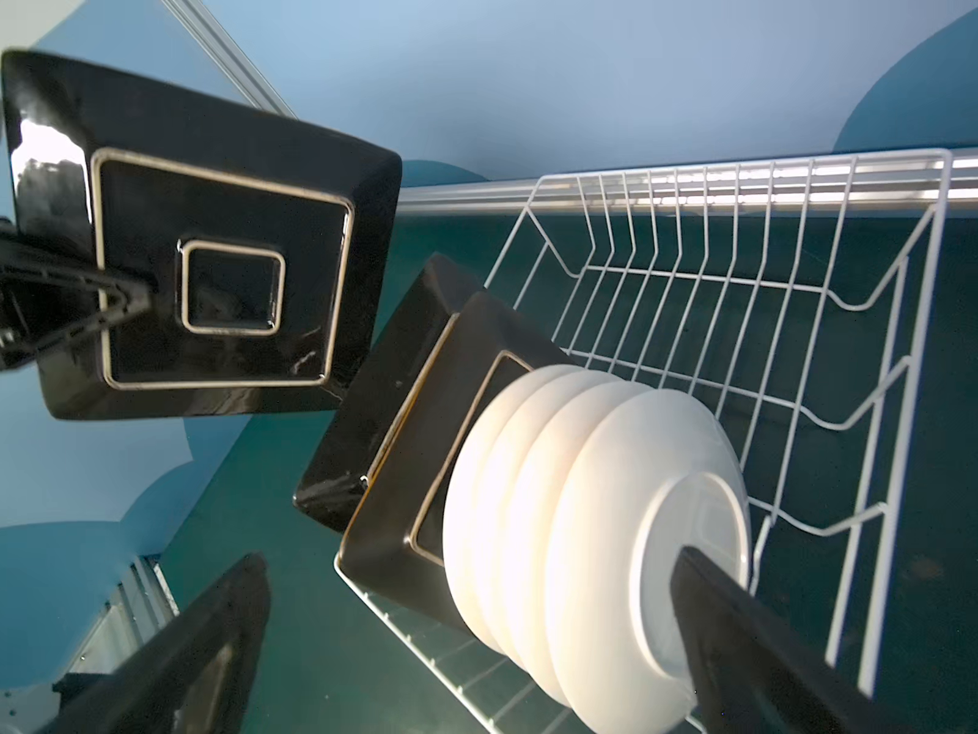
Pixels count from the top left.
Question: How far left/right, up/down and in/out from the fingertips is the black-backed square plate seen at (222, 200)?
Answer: 154mm left, 46mm up and 209mm forward

